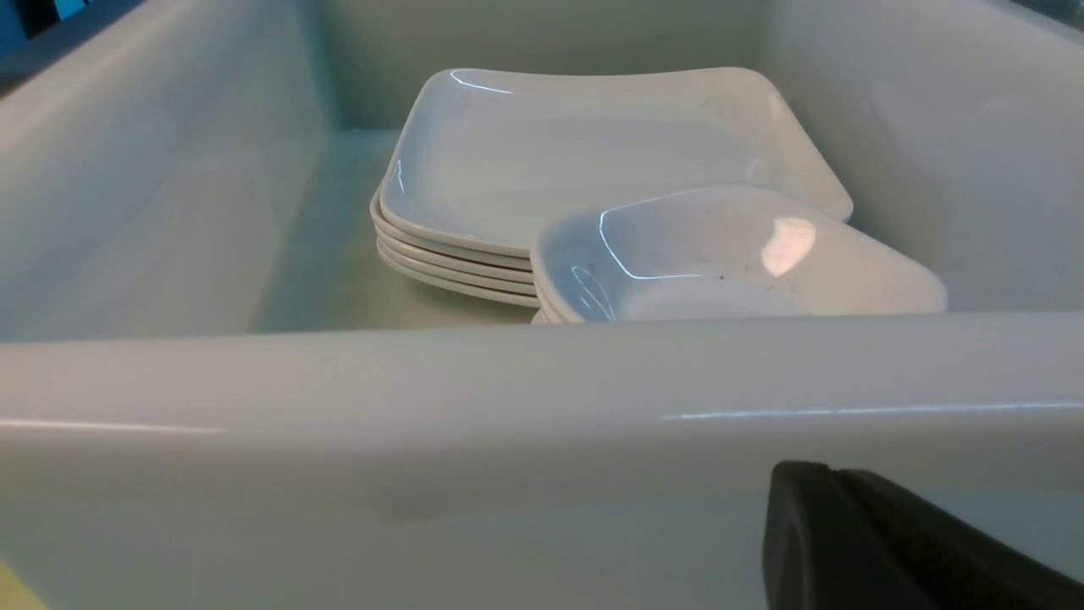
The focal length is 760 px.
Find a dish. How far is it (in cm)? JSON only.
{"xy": [528, 149], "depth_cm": 47.0}
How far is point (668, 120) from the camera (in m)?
0.50
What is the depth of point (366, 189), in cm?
51.1
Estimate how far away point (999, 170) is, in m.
0.33
